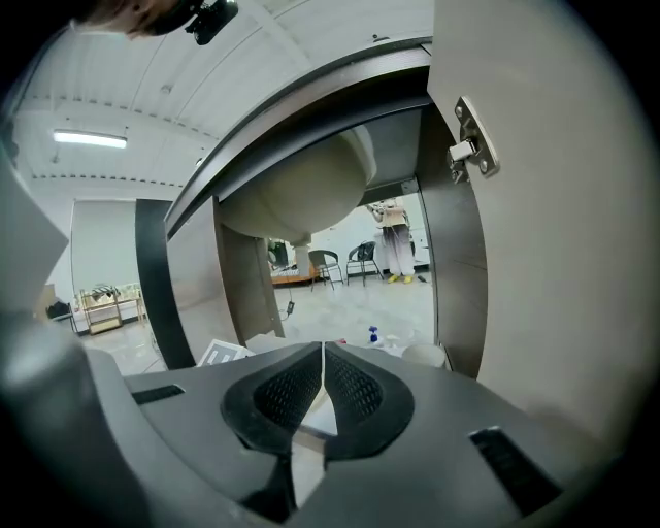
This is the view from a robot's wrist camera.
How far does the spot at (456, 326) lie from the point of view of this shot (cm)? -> 25.0cm.
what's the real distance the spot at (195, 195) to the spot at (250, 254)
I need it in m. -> 0.491m.
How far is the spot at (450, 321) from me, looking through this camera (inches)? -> 11.7in.
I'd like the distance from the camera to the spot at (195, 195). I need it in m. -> 0.250m.
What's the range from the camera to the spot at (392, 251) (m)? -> 2.087m.
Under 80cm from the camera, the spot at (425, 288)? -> No.
